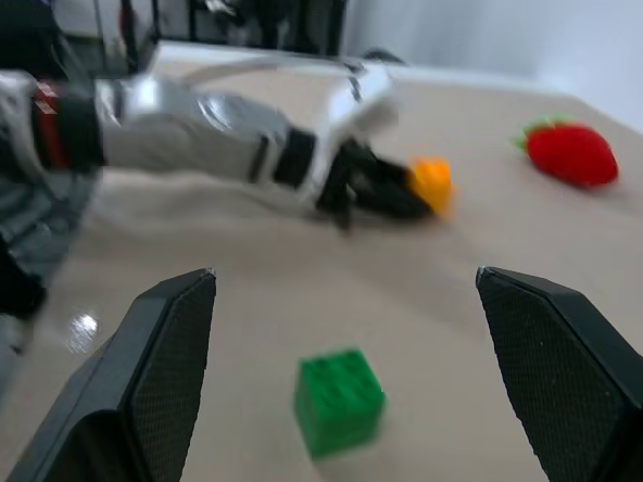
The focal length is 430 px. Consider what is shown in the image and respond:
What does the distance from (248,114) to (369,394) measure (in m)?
0.221

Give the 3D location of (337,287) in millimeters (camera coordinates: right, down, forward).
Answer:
(11, 31, 297)

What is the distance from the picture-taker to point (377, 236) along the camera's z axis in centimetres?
35.3

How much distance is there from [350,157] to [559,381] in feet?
0.905

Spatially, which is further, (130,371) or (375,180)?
(375,180)

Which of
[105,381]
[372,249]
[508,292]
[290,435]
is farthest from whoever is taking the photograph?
[372,249]

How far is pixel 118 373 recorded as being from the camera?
0.201ft

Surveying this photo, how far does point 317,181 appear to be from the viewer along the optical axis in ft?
1.141

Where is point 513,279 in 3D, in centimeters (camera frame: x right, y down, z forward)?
(3.9, 0.8, 8.9)

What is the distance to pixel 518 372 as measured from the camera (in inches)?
3.39

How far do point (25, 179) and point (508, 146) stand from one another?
0.521m

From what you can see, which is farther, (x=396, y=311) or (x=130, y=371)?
(x=396, y=311)

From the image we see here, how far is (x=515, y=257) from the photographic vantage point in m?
0.356

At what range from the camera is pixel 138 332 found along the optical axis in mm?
68

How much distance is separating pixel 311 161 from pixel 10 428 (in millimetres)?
251

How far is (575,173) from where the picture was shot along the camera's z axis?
1.579 feet

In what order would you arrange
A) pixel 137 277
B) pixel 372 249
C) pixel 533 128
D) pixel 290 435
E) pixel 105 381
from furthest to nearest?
pixel 533 128 > pixel 372 249 > pixel 137 277 > pixel 290 435 > pixel 105 381

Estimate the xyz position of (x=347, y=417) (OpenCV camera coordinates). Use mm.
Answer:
(11, 74, 183)

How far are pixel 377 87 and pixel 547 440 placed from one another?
0.944 feet

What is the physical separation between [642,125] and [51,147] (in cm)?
81.0

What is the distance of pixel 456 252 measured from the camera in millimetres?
350

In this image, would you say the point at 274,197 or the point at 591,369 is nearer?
the point at 591,369

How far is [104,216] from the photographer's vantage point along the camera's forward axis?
0.325m
